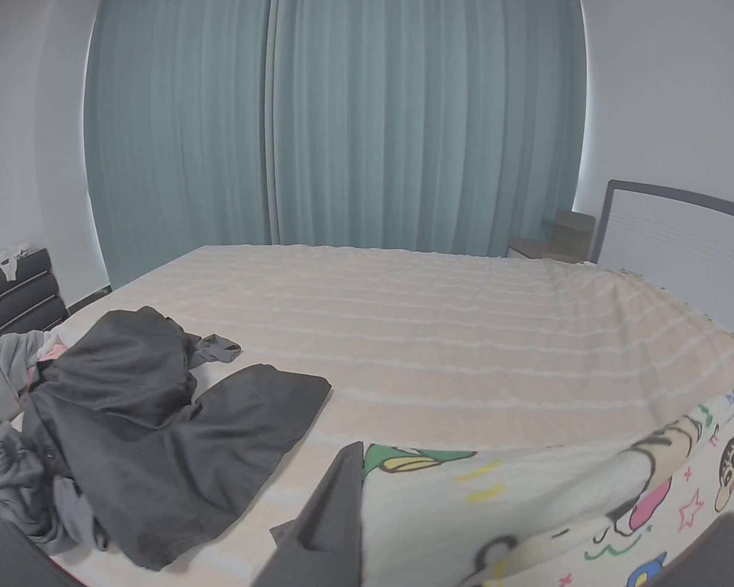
In terms of distance to the camera, between pixel (543,406) and pixel (396,302) the larger belongs to pixel (396,302).
In this image, the depth of pixel (326,181) is roughly 53 in.
The distance between the camera and pixel (517,333) comes out to 20 in.
From the lens, pixel (331,243) is about 58 in away.
Pixel (454,341) appears at a camera distance of 19 in.
